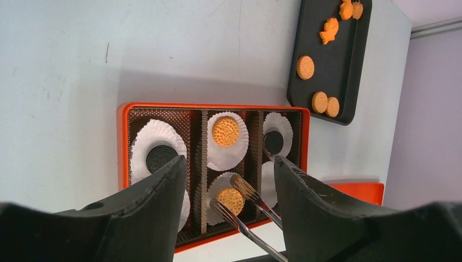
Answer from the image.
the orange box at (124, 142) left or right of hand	left
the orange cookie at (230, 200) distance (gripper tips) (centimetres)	26
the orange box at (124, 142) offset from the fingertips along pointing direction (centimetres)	8
